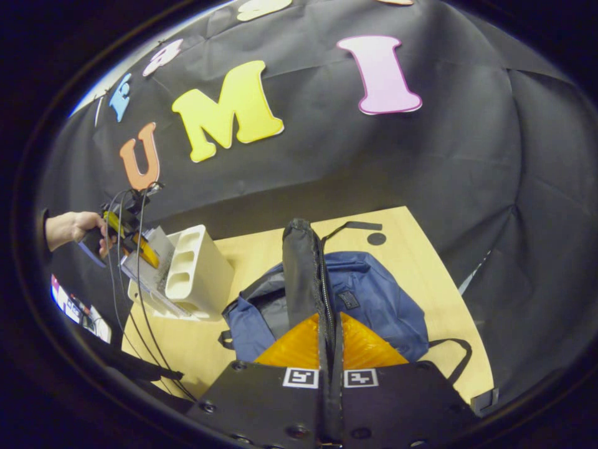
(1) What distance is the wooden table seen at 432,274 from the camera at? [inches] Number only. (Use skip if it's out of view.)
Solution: 16.3
